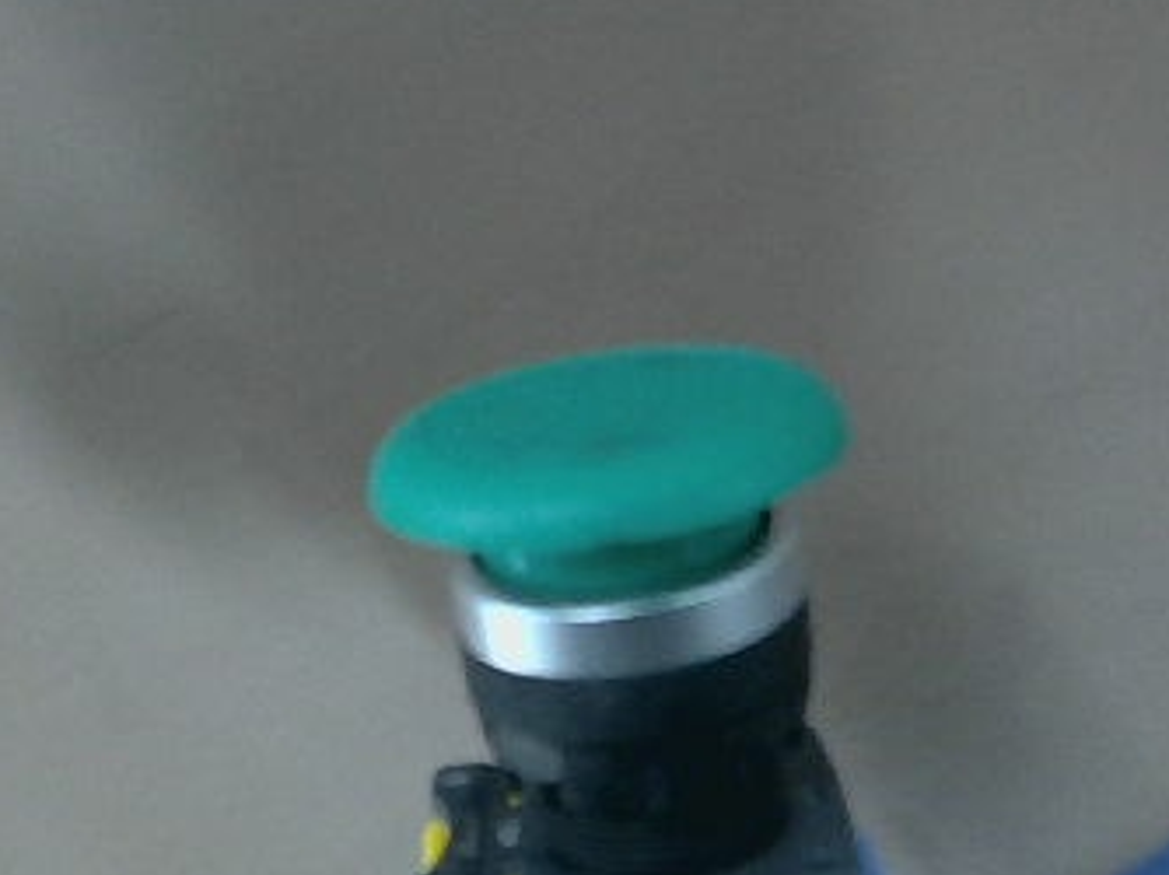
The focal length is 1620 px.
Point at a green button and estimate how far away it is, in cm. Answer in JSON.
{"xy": [596, 477], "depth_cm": 14.3}
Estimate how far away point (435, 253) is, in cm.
21.9
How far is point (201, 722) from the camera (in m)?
0.23
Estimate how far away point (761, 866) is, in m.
0.15
